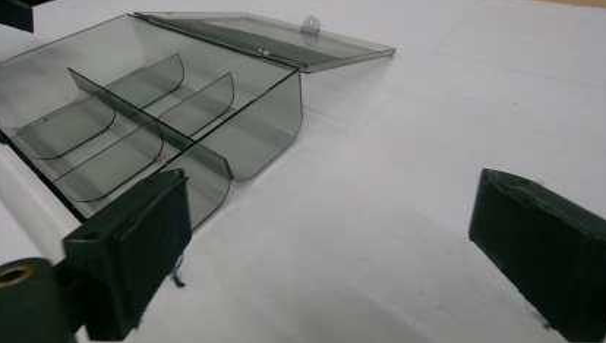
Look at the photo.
Prompt: How far from the camera would you say pixel (488, 21) is? Reply in plain English.
Response: Judging by eye, pixel (488, 21) is 300 millimeters from the camera.

Prompt: How far from the camera would you say pixel (365, 210) is? Reply in plain English.
Response: Judging by eye, pixel (365, 210) is 160 millimeters from the camera.

Prompt: How far from the camera would you say pixel (104, 203) is? Reply in plain English.
Response: Judging by eye, pixel (104, 203) is 174 millimeters from the camera.

Prompt: How far from the camera would you say pixel (126, 62) is? Reply in plain English.
Response: Judging by eye, pixel (126, 62) is 271 millimeters from the camera.

Prompt: How far from the camera would you say pixel (226, 69) is? Reply in plain English.
Response: Judging by eye, pixel (226, 69) is 215 millimeters from the camera.

Prompt: How far from the camera would you say pixel (482, 71) is? Reply in plain English.
Response: Judging by eye, pixel (482, 71) is 241 millimeters from the camera.

Prompt: What distance is pixel (596, 169) from the camera at? Reply in plain English.
Response: The depth of pixel (596, 169) is 168 millimeters.

